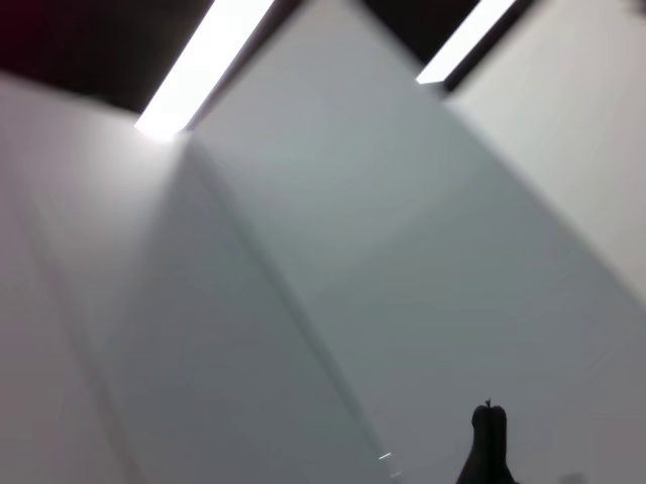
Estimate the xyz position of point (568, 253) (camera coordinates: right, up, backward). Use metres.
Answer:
(0.329, -0.011, -0.807)

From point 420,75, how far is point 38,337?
72.0 cm

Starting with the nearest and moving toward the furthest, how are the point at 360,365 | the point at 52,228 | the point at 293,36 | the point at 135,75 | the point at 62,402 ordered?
1. the point at 62,402
2. the point at 52,228
3. the point at 360,365
4. the point at 293,36
5. the point at 135,75

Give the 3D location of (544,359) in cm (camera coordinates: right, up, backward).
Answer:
(28.9, -14.6, -78.5)

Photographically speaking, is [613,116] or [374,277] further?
[613,116]

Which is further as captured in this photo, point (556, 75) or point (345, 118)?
point (556, 75)

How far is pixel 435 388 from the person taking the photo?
0.85m

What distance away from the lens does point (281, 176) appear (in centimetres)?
109.9

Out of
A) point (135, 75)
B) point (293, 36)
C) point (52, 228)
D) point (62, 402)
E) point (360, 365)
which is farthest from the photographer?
point (135, 75)

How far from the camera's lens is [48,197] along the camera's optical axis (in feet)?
2.40

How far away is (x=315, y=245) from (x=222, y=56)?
1.376 feet

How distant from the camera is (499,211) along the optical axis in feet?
2.87

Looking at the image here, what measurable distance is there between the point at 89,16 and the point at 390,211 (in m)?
1.33

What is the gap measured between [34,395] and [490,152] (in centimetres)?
67.6

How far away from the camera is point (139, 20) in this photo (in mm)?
1870

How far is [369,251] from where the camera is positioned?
96.3cm

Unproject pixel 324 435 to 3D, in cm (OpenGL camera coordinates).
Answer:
(1.1, -24.5, -79.4)

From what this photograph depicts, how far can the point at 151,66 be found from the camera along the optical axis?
1.86m

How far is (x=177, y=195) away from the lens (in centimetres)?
95.5

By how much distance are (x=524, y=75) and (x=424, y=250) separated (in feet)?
2.27

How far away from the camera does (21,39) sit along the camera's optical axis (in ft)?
5.81

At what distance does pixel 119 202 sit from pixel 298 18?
0.57 m

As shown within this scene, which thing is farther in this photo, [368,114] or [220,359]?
[368,114]
